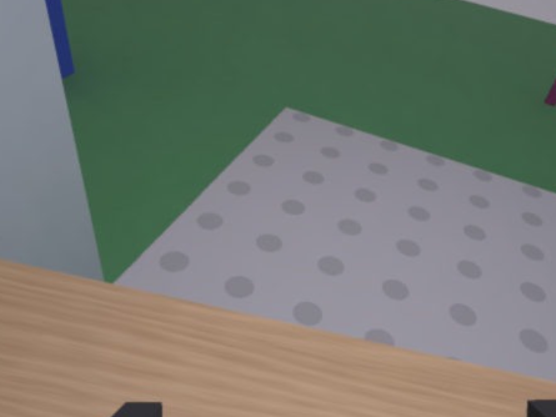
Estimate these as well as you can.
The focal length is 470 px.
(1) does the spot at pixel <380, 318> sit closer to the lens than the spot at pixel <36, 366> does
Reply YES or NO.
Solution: NO
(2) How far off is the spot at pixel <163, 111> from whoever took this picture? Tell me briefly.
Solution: The camera is 191.4 cm from the spot at pixel <163, 111>.
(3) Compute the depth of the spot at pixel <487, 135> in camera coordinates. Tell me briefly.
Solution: The depth is 210.6 cm.
